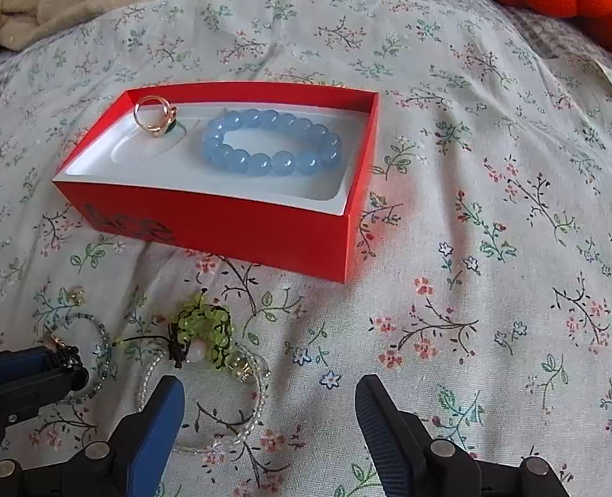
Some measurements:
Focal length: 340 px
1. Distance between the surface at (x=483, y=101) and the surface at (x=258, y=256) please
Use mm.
254
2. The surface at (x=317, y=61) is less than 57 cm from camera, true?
Yes
